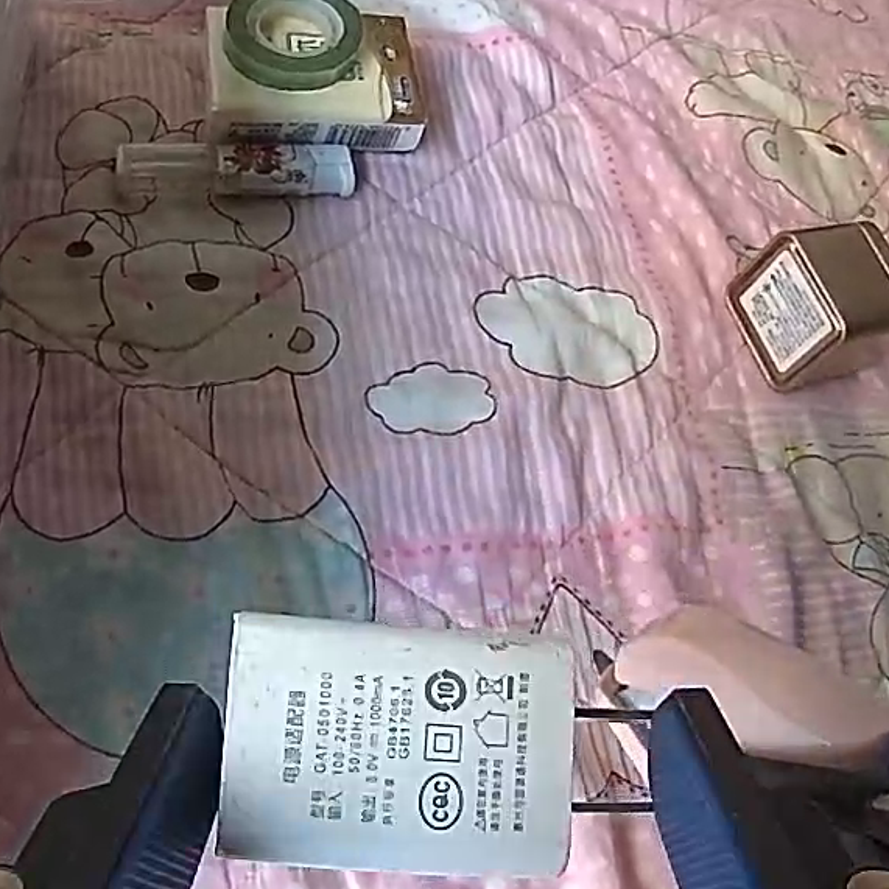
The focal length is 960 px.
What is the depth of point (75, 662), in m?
0.235
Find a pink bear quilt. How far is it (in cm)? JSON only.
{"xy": [590, 492], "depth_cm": 30.3}
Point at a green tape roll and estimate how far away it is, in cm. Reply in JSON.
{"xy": [293, 30], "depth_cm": 30.8}
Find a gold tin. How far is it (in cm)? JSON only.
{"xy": [824, 305], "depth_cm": 31.3}
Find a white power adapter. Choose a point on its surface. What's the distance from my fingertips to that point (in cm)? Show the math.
Where the fingertips would meet: pixel (432, 707), depth ≈ 13.1 cm
White power adapter: pixel (396, 773), depth ≈ 10.4 cm
Ahead = object depth - fingertip depth = 10.4 - 13.1 = -2.7 cm
Right of the fingertips ≈ -0.4 cm
Down from the fingertips ≈ 0.1 cm
Straight-line distance = √(ahead² + right² + down²) = √((-2.7)² + (-0.4)² + 0.1²) = 2.7 cm
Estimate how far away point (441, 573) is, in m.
0.276
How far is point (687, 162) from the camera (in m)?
0.381
